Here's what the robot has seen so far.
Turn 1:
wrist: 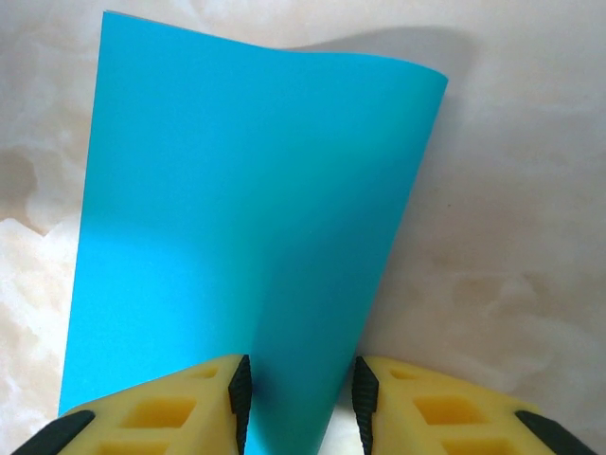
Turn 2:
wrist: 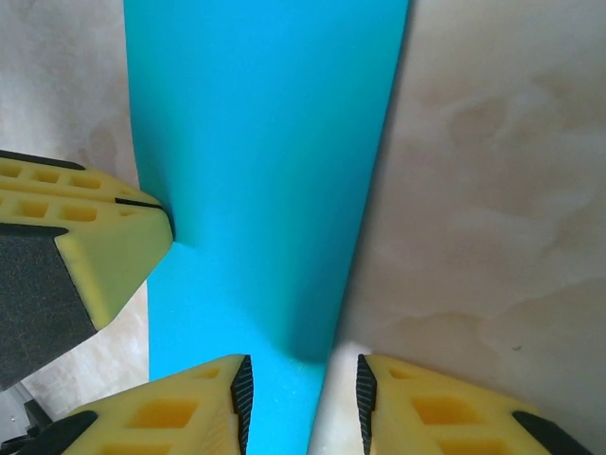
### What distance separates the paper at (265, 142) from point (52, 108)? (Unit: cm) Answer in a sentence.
As the crow flies, the paper at (265, 142) to point (52, 108) is 14 centimetres.

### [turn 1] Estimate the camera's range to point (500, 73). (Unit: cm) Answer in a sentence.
The distance between the lens and point (500, 73) is 7 centimetres.

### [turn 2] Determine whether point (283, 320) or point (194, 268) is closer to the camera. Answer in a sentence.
The nearer to the camera, of point (283, 320) and point (194, 268), is point (283, 320).

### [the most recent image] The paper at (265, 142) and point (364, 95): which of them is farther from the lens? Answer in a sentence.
Between point (364, 95) and the paper at (265, 142), the one that lies farther from the camera is the paper at (265, 142).

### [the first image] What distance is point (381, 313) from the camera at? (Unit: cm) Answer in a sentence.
Point (381, 313) has a depth from the camera of 9 centimetres.

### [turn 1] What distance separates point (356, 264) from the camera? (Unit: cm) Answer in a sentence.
Point (356, 264) is at a depth of 8 centimetres.

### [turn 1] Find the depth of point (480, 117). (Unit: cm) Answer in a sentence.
Point (480, 117) appears at a camera distance of 7 centimetres.

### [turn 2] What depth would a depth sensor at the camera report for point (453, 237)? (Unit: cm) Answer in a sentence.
Point (453, 237) sits 7 centimetres from the camera.

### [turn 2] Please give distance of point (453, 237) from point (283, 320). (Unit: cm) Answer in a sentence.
From point (453, 237) to point (283, 320) it is 6 centimetres.

